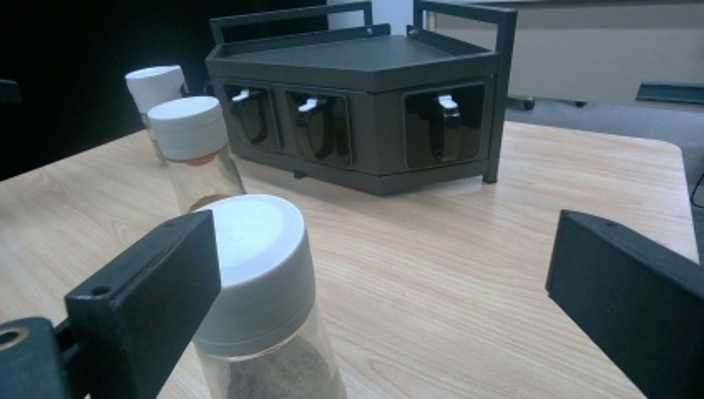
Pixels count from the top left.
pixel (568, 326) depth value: 27.1 centimeters
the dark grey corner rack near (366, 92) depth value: 38.3 centimeters
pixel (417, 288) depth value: 31.8 centimeters
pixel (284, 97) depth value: 45.6 centimeters
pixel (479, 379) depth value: 24.3 centimeters
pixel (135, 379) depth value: 5.9 centimeters
